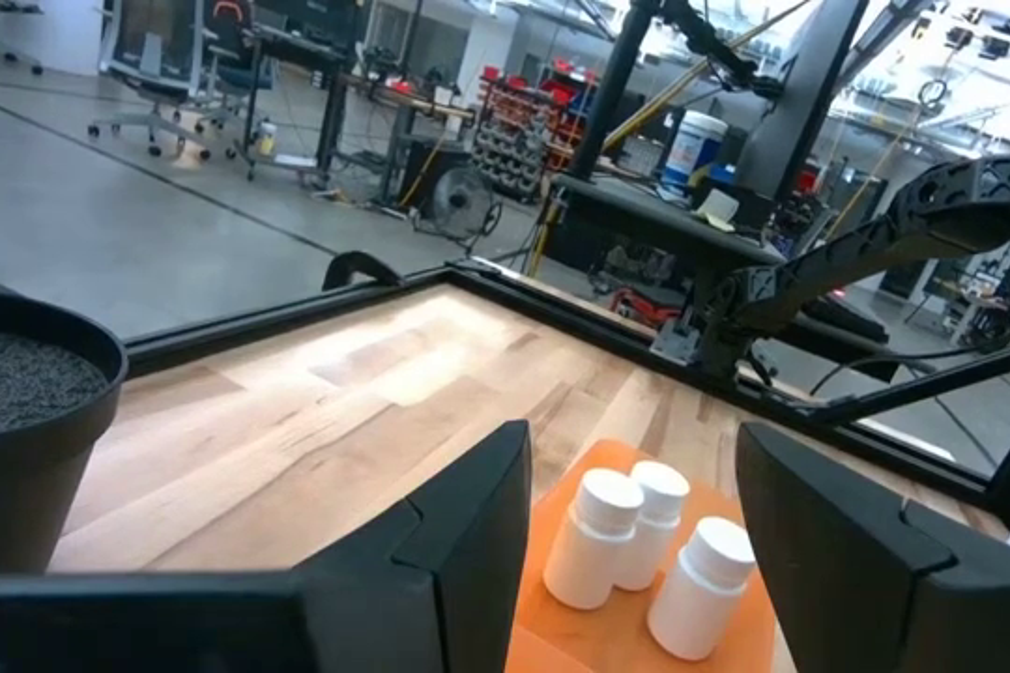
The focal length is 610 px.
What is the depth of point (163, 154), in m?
3.814
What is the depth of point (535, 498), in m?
0.428
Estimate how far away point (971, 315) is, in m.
4.172
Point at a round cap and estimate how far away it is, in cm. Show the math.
Position in the image: (606, 503)
Endpoints: (581, 490), (637, 512)
Apparent span = sqrt((637 - 581)^2 + (512 - 490)^2) = 60 px
True span ≈ 3.2 cm
Depth = focal length * true span / apparent span = 610 * 3.2 / 60 = 32.5 cm
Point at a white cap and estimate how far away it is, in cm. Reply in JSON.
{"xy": [664, 485], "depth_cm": 35.3}
